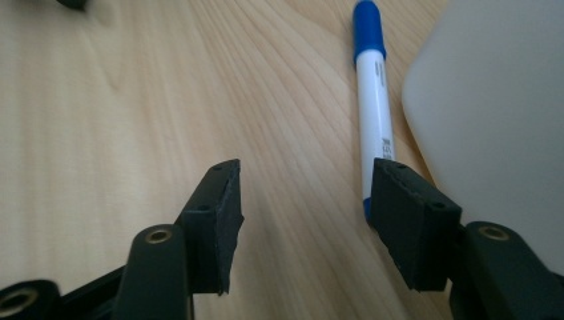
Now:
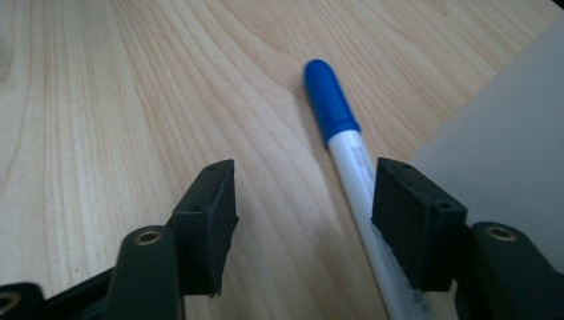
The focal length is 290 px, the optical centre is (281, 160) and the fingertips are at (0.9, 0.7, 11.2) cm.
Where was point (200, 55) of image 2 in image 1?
[252, 10]
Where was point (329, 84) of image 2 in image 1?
[369, 17]
